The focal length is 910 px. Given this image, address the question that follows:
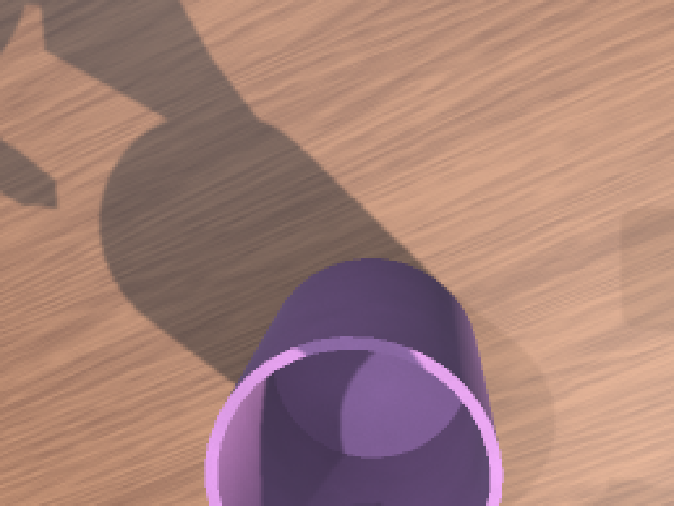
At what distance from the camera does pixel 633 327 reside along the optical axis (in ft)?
0.969

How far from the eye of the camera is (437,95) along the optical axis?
0.287 meters

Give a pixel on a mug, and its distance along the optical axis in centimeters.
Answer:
(364,449), 30.8 centimeters

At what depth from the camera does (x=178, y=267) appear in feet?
1.001

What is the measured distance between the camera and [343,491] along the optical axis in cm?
28.2

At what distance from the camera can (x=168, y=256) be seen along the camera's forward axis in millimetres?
305

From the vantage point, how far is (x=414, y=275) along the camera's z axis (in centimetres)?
28.7
